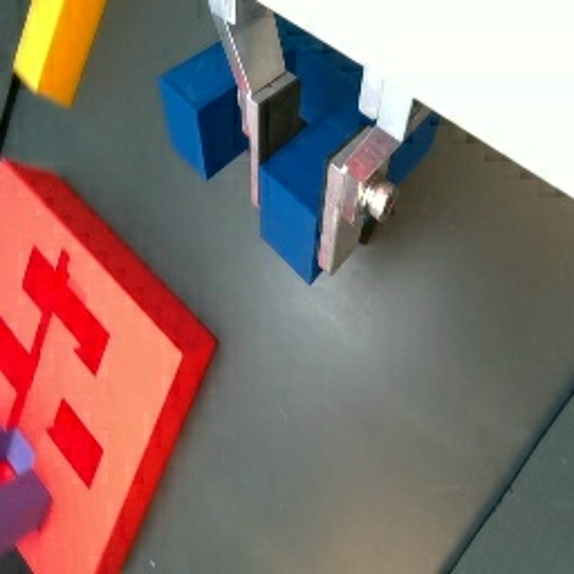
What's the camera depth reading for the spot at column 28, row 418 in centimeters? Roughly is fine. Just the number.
33
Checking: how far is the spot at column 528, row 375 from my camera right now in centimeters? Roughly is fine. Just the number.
23
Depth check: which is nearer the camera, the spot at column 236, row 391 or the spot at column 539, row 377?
spot at column 539, row 377
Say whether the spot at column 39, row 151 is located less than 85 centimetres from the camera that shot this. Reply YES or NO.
YES.
